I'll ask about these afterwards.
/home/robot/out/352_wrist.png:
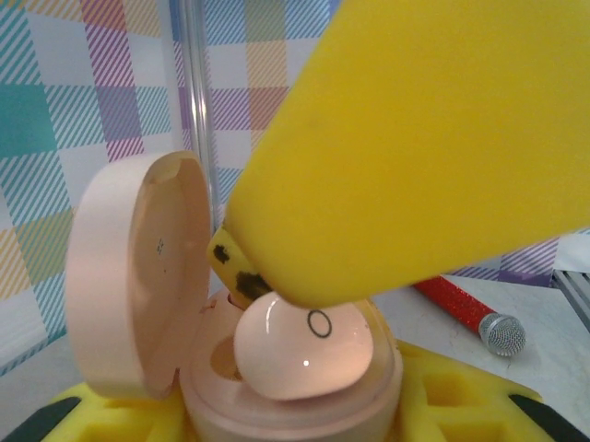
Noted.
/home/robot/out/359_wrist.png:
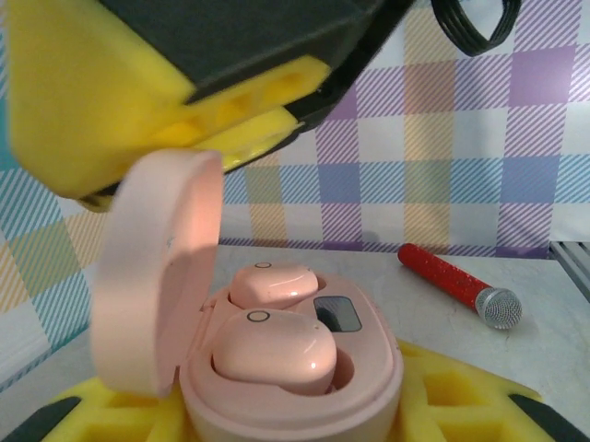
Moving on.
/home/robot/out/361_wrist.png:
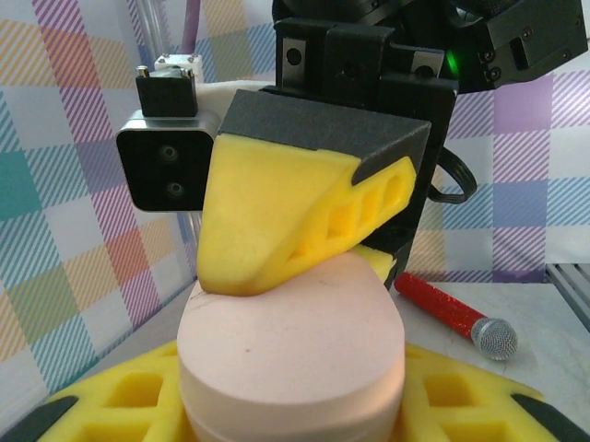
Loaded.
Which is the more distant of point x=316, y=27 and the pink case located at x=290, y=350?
point x=316, y=27
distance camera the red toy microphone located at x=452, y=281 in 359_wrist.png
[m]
0.523
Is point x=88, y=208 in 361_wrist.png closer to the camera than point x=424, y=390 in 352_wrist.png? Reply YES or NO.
NO
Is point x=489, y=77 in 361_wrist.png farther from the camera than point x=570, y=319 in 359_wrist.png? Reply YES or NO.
NO
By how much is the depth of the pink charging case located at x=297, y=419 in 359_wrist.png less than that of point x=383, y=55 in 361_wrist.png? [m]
0.065
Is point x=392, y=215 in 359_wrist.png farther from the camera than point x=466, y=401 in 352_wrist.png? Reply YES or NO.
YES
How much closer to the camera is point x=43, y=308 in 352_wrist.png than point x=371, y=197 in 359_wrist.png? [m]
0.246
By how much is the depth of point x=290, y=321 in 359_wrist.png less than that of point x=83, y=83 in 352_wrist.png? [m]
0.486
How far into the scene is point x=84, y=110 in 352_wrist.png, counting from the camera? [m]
0.555
